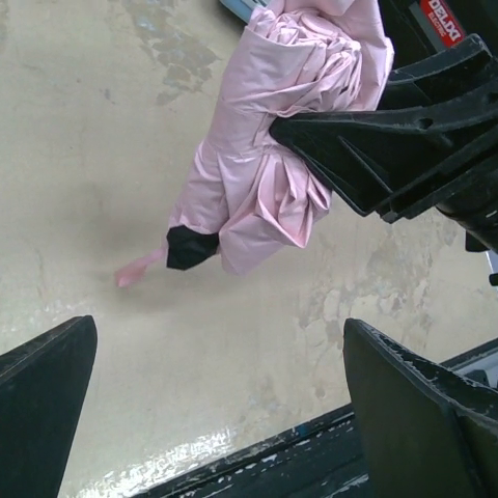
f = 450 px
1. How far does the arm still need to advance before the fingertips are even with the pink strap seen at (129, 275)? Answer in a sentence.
Along the gripper's pointing direction, the pink strap seen at (129, 275) lies ahead of the fingertips by 0.173 m.
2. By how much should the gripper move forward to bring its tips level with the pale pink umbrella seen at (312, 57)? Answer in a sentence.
Projected onto the approach axis, the distance from the fingertips to the pale pink umbrella seen at (312, 57) comes to 0.138 m.
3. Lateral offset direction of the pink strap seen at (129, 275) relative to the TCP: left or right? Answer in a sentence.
Horizontally, the pink strap seen at (129, 275) is offset from the gripper to the left.
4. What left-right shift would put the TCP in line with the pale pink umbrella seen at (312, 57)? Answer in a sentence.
The sideways correction needed to align the end effector with the pale pink umbrella seen at (312, 57) is 0.043 m right.
